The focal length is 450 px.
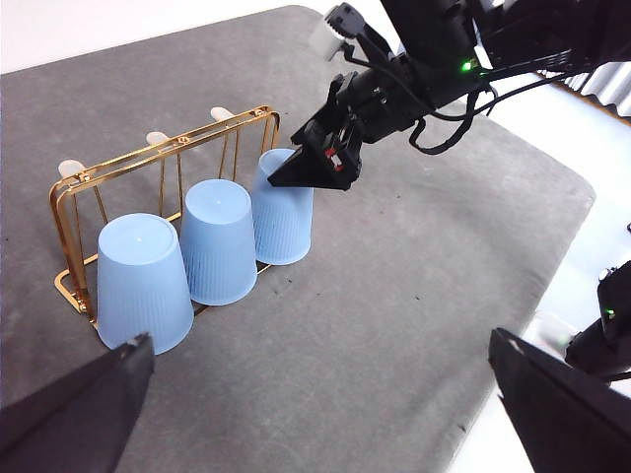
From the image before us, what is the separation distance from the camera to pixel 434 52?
1.144 feet

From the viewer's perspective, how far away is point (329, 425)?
441 mm

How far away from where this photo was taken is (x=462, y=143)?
0.851m

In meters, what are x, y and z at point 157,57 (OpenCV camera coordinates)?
(-0.288, -0.313, 0.784)

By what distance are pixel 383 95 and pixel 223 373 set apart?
12.08 inches

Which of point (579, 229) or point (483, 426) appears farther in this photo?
point (579, 229)

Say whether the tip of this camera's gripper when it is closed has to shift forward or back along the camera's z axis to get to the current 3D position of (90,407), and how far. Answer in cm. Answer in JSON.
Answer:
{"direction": "back", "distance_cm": 2.8}

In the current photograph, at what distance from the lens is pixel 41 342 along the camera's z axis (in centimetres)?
42.6

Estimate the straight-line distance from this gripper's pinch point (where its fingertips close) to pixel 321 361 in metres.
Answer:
0.376

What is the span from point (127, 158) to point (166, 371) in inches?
8.17

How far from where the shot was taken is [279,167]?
436mm

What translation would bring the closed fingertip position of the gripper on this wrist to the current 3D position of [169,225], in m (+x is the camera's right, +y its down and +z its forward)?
(-0.127, -0.039, 0.243)

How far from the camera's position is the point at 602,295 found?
0.506 meters

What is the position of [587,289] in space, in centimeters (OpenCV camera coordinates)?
(39.3, 7.8, 66.9)

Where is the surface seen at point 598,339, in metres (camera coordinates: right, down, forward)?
(0.325, 0.121, 0.530)

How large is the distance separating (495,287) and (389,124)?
33.1cm

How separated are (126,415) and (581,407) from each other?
0.099m

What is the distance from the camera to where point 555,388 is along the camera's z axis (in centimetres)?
9.1

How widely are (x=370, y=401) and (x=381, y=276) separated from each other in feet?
0.558

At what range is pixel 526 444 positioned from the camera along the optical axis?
10.5 cm

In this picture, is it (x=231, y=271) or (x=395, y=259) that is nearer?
(x=231, y=271)

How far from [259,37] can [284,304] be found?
0.639 meters

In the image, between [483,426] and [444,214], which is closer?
[483,426]

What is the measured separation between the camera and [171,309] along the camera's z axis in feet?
1.243

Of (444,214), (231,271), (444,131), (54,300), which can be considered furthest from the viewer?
(444,131)

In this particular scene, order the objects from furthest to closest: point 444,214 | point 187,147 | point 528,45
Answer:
point 444,214
point 187,147
point 528,45

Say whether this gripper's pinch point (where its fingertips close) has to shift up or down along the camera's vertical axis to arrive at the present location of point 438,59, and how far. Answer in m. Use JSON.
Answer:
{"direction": "up", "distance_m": 0.169}
